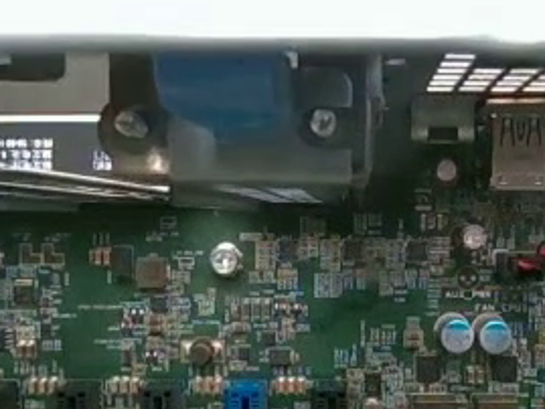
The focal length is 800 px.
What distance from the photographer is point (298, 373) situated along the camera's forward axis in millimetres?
196

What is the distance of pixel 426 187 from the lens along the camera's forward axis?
0.632ft

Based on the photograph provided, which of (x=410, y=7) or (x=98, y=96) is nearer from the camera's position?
(x=410, y=7)

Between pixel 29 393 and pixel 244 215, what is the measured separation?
0.227 feet

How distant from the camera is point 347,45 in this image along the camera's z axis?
4.6 cm

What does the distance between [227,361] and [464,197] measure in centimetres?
7.1

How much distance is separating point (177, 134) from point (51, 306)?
0.417 feet

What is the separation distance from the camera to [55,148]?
0.202m

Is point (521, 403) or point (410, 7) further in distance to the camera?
point (521, 403)

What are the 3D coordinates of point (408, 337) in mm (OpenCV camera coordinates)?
(33, 33, 192)

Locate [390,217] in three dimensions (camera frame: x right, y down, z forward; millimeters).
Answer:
(29, 3, 194)

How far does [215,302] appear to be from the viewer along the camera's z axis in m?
0.198

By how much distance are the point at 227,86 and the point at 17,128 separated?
0.140 meters

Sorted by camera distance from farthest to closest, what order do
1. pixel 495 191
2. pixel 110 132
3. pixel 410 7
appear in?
pixel 495 191 > pixel 110 132 > pixel 410 7

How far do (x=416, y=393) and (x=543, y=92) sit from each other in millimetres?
81

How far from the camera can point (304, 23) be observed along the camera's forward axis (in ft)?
0.150

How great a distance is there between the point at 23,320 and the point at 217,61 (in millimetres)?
147

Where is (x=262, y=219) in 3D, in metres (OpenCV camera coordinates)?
(-0.002, 0.004, 0.197)

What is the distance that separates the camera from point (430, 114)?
6.43 inches

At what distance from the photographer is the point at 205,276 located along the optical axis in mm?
199

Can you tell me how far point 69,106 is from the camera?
20.3cm

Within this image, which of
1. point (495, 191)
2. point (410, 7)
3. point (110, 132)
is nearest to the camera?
point (410, 7)
